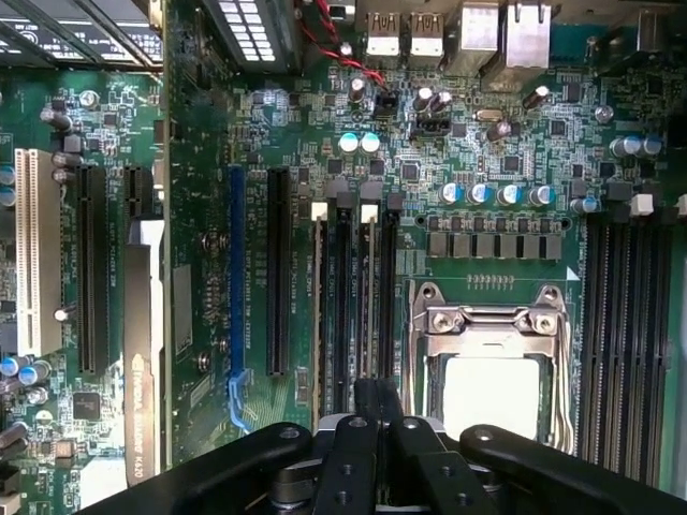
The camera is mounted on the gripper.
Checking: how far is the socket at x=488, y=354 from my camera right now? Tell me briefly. Somewhere near 0.188 meters.
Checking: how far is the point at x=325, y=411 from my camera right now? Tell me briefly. Somewhere near 0.190 meters.
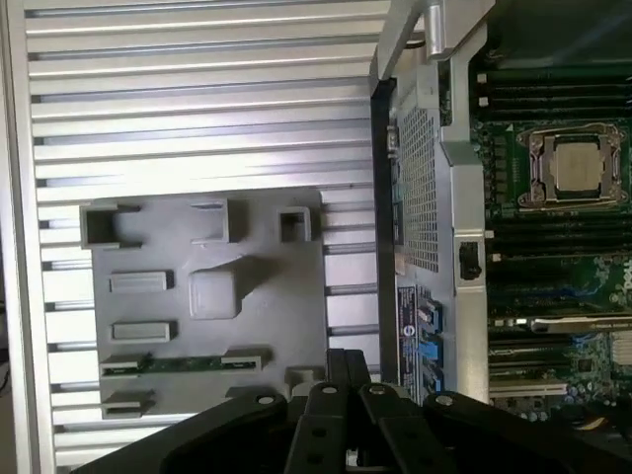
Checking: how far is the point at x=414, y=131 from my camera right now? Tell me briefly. Somewhere near 0.273 meters.
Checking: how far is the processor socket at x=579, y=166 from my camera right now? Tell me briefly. Somewhere near 0.345 meters.
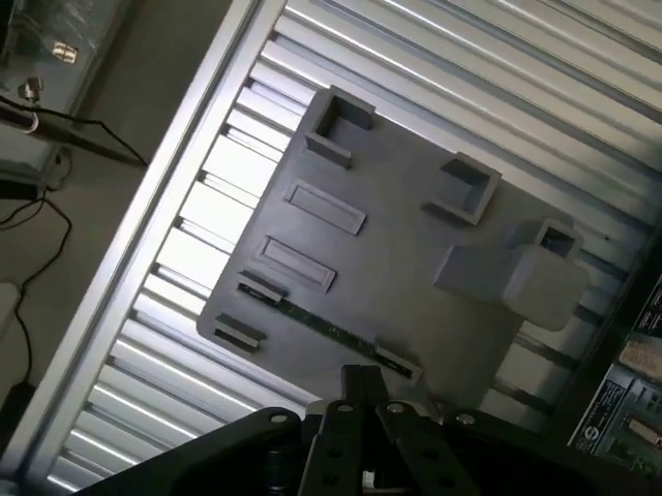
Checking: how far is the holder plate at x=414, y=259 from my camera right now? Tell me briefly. Somewhere near 0.301 meters.
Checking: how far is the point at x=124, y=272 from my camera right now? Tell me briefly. Somewhere near 0.315 meters.
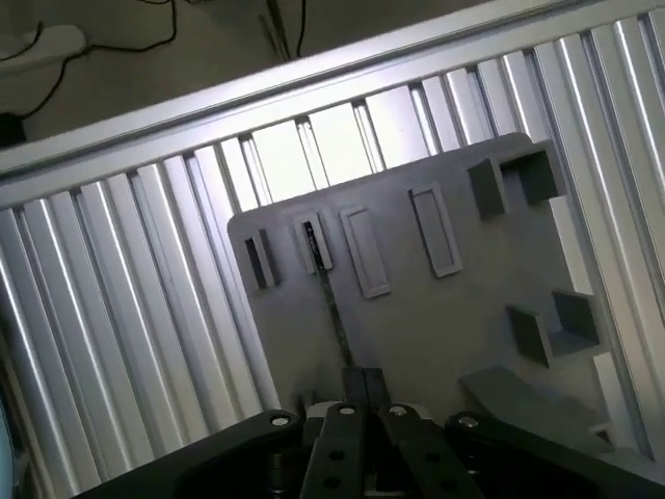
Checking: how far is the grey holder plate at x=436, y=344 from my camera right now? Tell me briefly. Somewhere near 0.267 meters.
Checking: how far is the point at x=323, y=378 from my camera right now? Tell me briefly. Somewhere near 0.267 meters.
